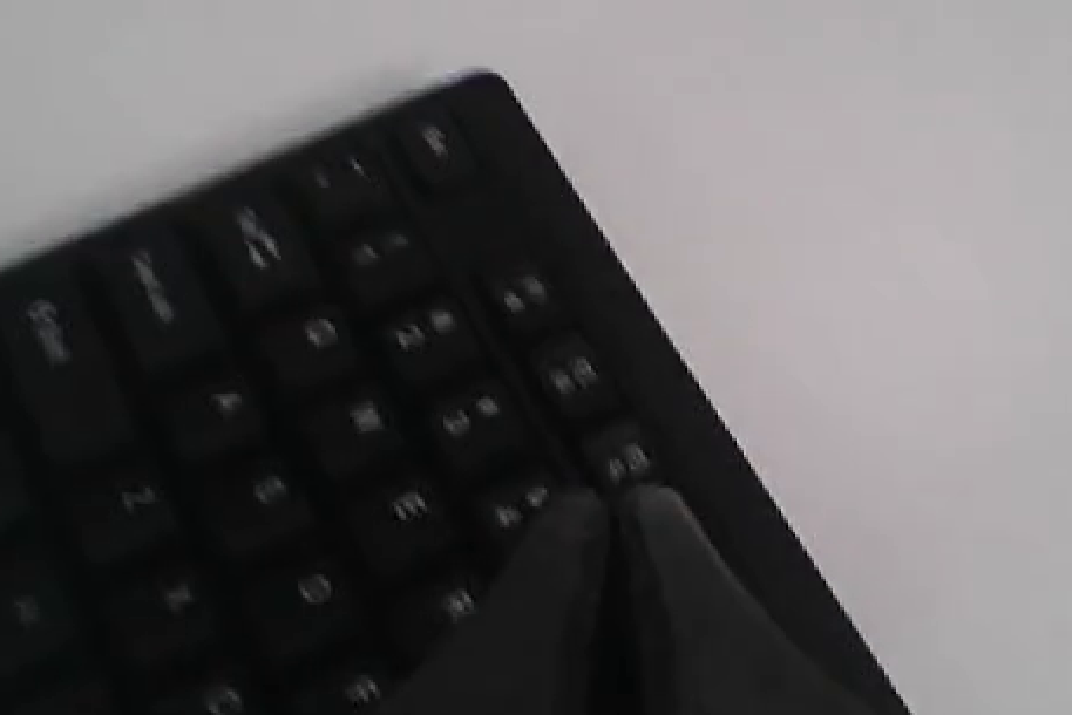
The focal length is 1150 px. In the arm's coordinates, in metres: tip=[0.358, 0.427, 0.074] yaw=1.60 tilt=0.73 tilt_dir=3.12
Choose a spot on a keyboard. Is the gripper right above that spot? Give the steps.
Keyboard: pixel (200, 495)
Spot straight below the gripper: (566, 689)
Offset right in the picture ≈ -0.063 m
Offset up in the picture ≈ 0.029 m
Picture right, in the arm's axes = (cos(yaw), sin(yaw)) = (cos(1.60), sin(1.60)) = (-0.029, 1.000)
Picture up, in the arm's axes = (-sin(yaw), cos(yaw)) = (-1.000, -0.029)
Move = offset right * picture right + offset up * picture up = -0.063 * (-0.029, 1.000) + 0.029 * (-1.000, -0.029) = (-0.027, -0.064) m
Target = tip + move = (0.358, 0.427) + (-0.027, -0.064) = (0.331, 0.363) m
Length of the move = sqrt((-0.027)^2 + (-0.064)^2) = 0.069 m
Lined up (within 0.02 m)? 0.069 >= 0.02, so no
